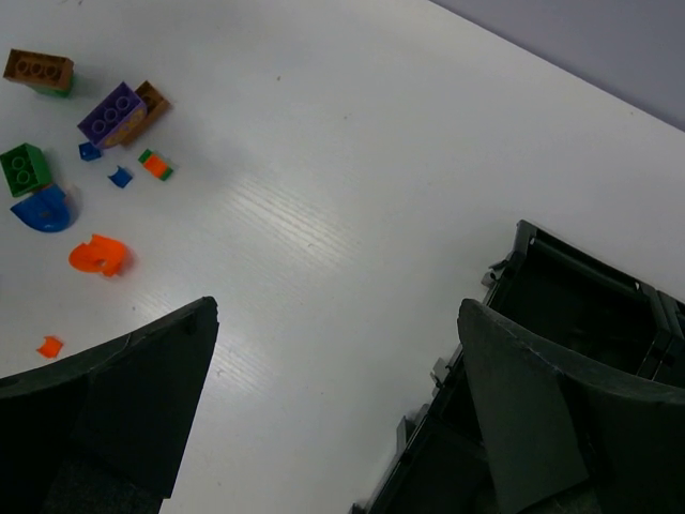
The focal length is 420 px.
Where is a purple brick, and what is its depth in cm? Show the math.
Pixel: (110, 122)
Endpoints: (90, 140), (137, 96)
Size in pixels = sqrt((137 - 90)**2 + (140 - 96)**2) = 64 px
True size ~ 6.2 cm
Depth = focal length * true size / size in pixels = 420 * 6.2 / 64 = 40.7 cm
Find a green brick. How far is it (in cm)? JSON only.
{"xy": [25, 166], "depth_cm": 41.5}
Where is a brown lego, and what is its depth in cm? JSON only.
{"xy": [36, 70], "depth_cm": 42.1}
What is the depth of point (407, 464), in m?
0.294
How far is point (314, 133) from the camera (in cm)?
41.2
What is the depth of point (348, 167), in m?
0.405
